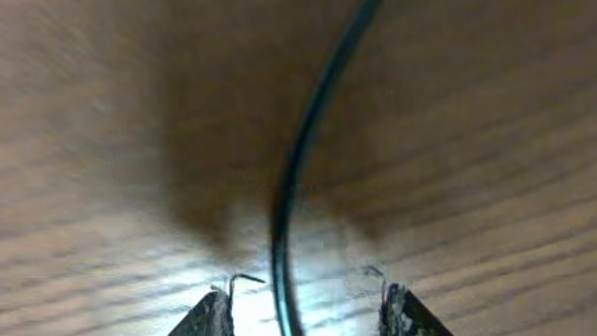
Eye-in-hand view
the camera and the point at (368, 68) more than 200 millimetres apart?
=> No.
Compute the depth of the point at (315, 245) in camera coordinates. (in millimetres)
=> Depth: 117 millimetres.
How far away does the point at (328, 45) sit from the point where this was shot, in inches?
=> Depth: 4.3 inches.
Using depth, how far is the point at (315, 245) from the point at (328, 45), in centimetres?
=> Roughly 5.0 centimetres.
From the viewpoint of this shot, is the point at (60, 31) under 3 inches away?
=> No.
